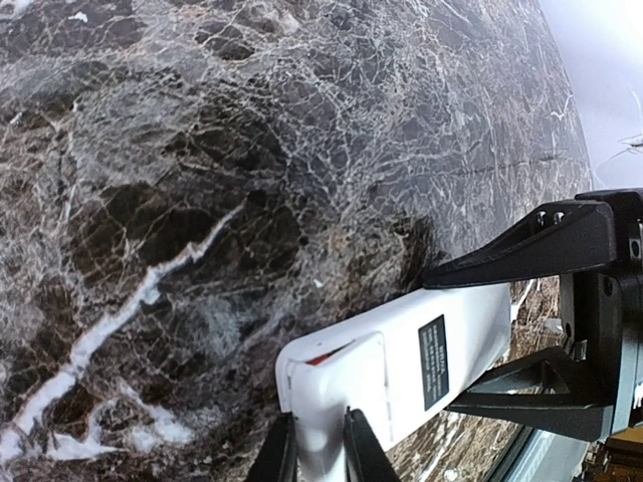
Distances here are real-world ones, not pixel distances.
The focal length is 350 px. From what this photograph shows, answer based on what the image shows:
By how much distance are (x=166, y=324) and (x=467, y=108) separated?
188mm

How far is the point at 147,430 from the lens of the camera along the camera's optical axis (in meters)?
0.080

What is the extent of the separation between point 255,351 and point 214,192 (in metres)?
0.049

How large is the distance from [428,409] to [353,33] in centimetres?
15.8

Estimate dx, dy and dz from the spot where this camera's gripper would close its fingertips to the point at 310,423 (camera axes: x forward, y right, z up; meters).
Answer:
(-0.005, -0.003, 0.003)

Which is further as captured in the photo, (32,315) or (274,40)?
(274,40)

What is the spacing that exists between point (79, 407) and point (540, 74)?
0.437 m

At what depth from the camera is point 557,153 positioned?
0.288 metres

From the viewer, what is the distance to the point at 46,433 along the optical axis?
63mm

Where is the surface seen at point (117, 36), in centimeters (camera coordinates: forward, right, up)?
(7.7, -5.7, 6.0)

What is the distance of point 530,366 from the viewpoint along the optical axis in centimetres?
14.4

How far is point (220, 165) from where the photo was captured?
9.6 cm

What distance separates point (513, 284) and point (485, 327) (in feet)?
0.269

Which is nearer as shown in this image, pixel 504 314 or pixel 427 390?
pixel 427 390

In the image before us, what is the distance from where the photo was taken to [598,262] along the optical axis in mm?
94

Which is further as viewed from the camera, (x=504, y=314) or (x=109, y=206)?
(x=504, y=314)

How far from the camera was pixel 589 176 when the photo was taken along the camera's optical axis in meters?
0.404

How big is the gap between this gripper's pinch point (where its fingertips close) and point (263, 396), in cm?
2.1

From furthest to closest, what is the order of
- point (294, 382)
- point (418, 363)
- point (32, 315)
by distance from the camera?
point (418, 363) > point (294, 382) > point (32, 315)

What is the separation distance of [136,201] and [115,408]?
0.057m

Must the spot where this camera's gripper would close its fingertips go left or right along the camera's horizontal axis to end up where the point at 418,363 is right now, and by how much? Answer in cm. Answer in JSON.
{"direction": "right", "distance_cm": 3.6}

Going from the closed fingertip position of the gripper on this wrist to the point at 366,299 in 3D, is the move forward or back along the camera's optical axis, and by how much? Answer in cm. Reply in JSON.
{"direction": "forward", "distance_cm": 3.4}

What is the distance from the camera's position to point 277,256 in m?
0.106

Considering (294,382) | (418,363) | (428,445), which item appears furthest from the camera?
(428,445)

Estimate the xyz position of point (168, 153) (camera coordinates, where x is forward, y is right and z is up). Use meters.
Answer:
(0.087, -0.040, 0.025)

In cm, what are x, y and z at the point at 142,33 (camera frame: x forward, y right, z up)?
(8.1, -5.1, 6.2)

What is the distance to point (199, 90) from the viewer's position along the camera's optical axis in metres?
0.092
